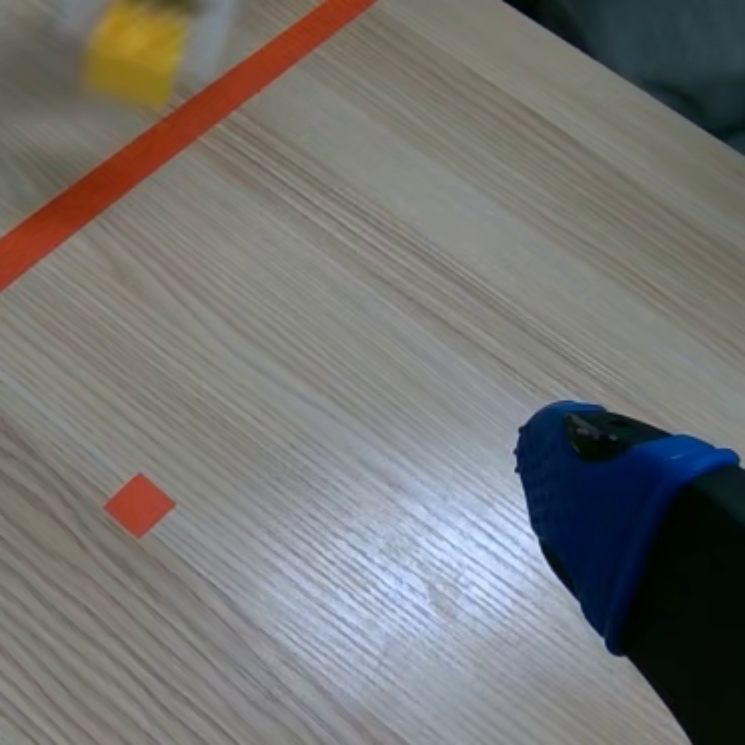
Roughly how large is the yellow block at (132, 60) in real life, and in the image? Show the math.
Actual span ≈ 3.7 cm
Endpoints: (120, 97), (151, 4)
Span in pixels = sqrt((151 - 120)^2 + (97 - 4)^2) = 98 px
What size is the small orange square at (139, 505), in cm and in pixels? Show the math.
Actual span ≈ 2.0 cm
Endpoints: (121, 524), (157, 488)
Span in pixels = sqrt((157 - 121)^2 + (524 - 488)^2) = 51 px
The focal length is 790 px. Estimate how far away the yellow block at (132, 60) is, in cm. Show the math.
Depth = focal length * actual span / span in pixels = 790 * 3.7 / 98 = 29.8 cm
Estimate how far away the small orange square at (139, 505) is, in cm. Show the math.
Depth = focal length * actual span / span in pixels = 790 * 2.0 / 51 = 31.0 cm
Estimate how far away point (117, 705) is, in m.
0.275
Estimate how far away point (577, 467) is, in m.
0.098
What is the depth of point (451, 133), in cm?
43.5
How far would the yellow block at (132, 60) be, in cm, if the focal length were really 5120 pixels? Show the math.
Depth = focal length * actual span / span in pixels = 5120 * 3.7 / 98 = 193.3 cm
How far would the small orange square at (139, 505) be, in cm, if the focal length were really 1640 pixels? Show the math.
Depth = focal length * actual span / span in pixels = 1640 * 2.0 / 51 = 64.3 cm
